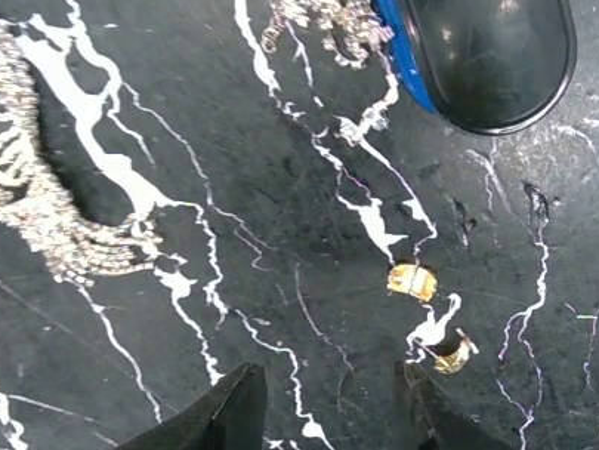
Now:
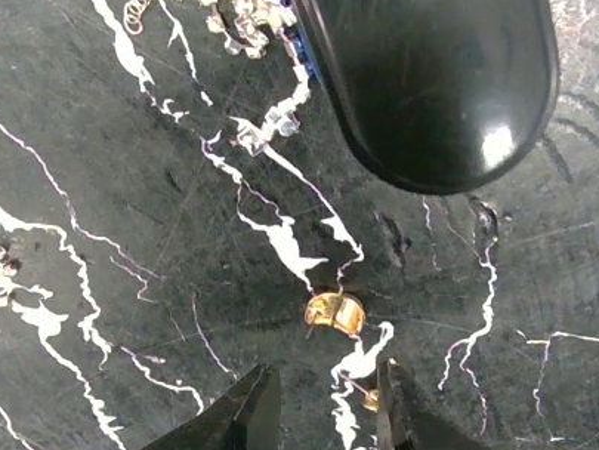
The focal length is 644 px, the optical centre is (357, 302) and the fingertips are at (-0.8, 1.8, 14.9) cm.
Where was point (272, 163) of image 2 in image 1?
[366, 154]
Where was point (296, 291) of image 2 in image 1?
[380, 263]
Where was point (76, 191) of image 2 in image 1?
[214, 175]
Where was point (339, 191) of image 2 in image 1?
[418, 177]
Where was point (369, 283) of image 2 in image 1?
[440, 258]
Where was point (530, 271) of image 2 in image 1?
[577, 250]
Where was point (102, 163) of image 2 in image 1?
[236, 153]
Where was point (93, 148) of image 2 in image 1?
[231, 141]
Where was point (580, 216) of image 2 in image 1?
out of view
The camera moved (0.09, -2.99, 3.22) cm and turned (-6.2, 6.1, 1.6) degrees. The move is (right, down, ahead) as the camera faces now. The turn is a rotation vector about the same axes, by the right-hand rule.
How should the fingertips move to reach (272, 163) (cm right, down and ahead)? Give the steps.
Same point in image 1: (366, 154)
Lens distortion: small
With the camera's turn undone = (366, 154) rotated by (6.2, -6.1, -1.6) degrees = (291, 78)
Parallax in y = 78 − 163 = -85 px
Pixels from centre = 78 − 302 = -224 px
Depth = (focal length × move down − pixels from centre × move ahead) ÷ parallax = (644 × (-2.99) − (-224) × 3.22) ÷ (-85) = (-1925.56 − (-721.28)) ÷ (-85) = -1204.28 ÷ (-85) = 14.2 cm
Right of the camera = (x − centre x) × depth ÷ focal length = (272 − 357) × 14.2 ÷ 644 = -1.9 cm
Down from the camera = (y − centre y) × depth ÷ focal length = (163 − 302) × 14.2 ÷ 644 = -3.1 cm
Offset = (right, down, depth) − fingertips = (-1.9, -3.1, 14.2) − (-0.8, 1.8, 14.9) = (-1.1, -4.9, -0.7) cm
Is that point where the fingertips would close? no
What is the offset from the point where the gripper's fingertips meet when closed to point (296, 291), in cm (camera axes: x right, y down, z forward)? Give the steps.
Same point in image 1: (380, 263)
Lens distortion: small
With the camera's turn undone = (380, 263) rotated by (6.2, -6.1, -1.6) degrees = (309, 192)
Parallax in y = 192 − 291 = -99 px
Pixels from centre = 192 − 302 = -110 px
Depth = (focal length × move down − pixels from centre × move ahead) ÷ parallax = (644 × (-2.99) − (-110) × 3.22) ÷ (-99) = (-1925.56 − (-354.2)) ÷ (-99) = -1571.36 ÷ (-99) = 15.9 cm
Right of the camera = (x − centre x) × depth ÷ focal length = (296 − 357) × 15.9 ÷ 644 = -1.5 cm
Down from the camera = (y − centre y) × depth ÷ focal length = (291 − 302) × 15.9 ÷ 644 = -0.3 cm
Offset = (right, down, depth) − fingertips = (-1.5, -0.3, 15.9) − (-0.8, 1.8, 14.9) = (-0.7, -2.1, 1.0) cm
Is that point where the fingertips would close? no
